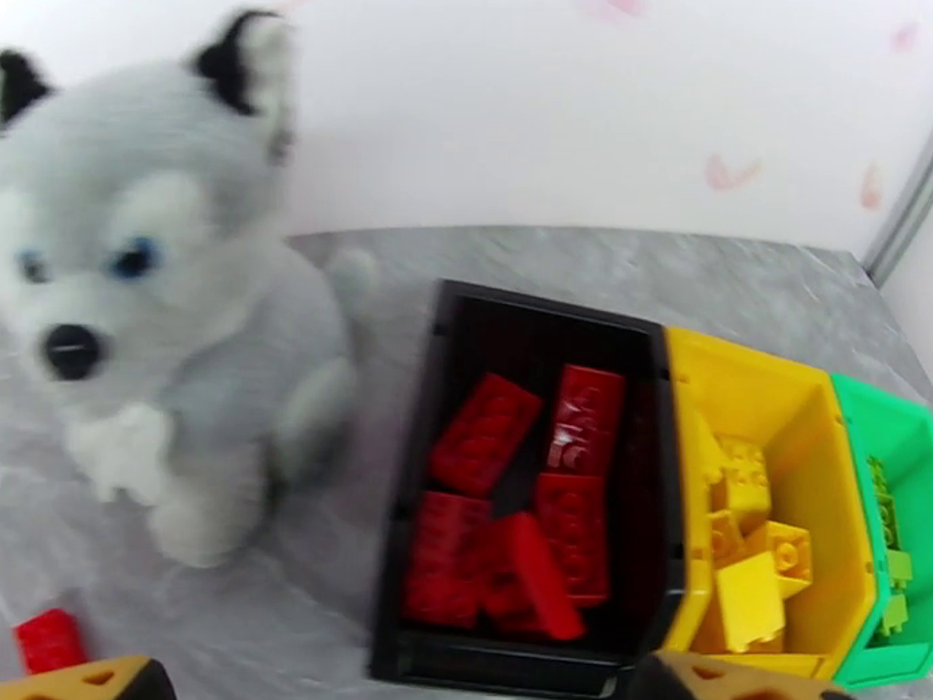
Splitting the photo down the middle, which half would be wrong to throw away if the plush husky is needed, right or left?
left

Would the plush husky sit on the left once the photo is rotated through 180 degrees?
no

